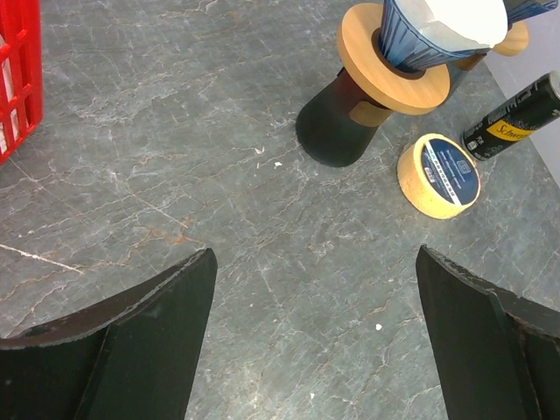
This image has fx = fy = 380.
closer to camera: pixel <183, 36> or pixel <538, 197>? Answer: Pixel <183, 36>
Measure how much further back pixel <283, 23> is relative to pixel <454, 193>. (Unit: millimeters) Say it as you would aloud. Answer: Sixty-seven millimetres
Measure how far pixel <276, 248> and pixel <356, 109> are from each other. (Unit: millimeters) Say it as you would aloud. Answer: One hundred fifty-eight millimetres
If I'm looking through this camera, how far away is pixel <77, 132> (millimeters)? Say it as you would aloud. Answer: Three hundred fifty-eight millimetres
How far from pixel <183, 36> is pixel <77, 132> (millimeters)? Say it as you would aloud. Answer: One hundred seventy millimetres
